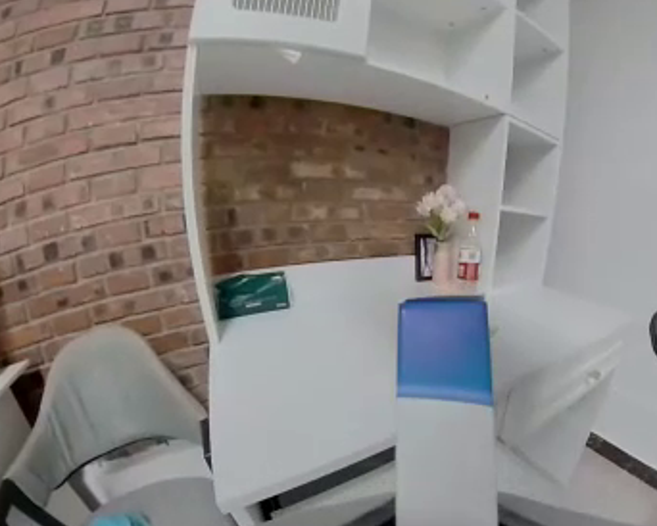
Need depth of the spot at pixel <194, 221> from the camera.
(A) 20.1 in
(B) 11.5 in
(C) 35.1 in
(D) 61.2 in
(A) 20.1 in
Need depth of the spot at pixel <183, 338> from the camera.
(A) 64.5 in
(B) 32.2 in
(B) 32.2 in
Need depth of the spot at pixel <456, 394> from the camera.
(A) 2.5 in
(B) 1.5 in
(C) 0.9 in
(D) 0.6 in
(A) 2.5 in
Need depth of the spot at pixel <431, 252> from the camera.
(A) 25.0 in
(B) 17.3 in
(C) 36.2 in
(C) 36.2 in
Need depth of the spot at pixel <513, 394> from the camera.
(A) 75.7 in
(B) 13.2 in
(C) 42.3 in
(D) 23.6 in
(B) 13.2 in
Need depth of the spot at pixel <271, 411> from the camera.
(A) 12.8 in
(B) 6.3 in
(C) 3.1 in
(A) 12.8 in
